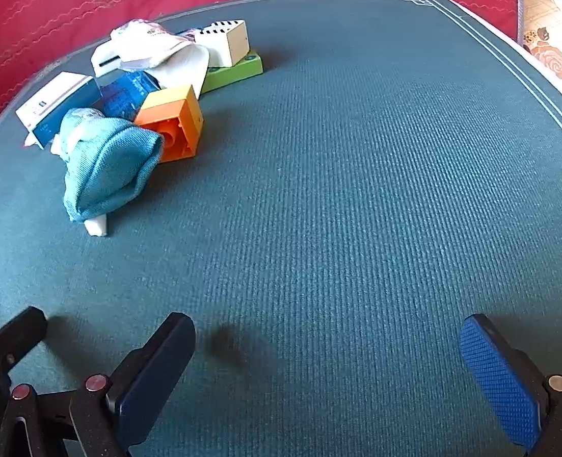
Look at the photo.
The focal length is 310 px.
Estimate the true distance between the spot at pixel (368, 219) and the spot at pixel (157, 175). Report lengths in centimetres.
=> 13.4 centimetres
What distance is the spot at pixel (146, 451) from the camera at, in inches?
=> 3.8 inches
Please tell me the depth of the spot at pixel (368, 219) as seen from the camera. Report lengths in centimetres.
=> 14.7 centimetres
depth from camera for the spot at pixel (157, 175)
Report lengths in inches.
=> 7.5 inches
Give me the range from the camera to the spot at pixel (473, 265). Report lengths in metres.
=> 0.124 metres
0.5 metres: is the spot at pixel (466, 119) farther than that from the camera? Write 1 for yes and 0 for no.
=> 0
